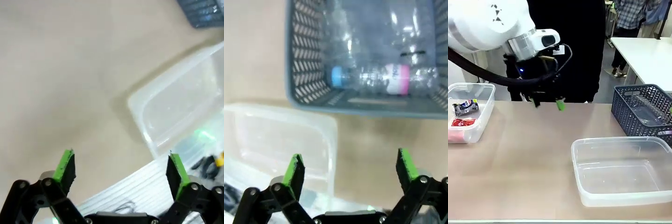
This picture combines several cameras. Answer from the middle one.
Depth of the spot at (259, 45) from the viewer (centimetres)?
approx. 36.1 centimetres
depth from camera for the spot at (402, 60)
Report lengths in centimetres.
approx. 25.6 centimetres
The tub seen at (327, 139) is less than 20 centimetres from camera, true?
no
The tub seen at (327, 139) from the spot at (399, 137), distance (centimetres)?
approx. 15.2 centimetres
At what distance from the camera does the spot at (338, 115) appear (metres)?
approx. 0.343 metres
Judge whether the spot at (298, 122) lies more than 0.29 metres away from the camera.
yes
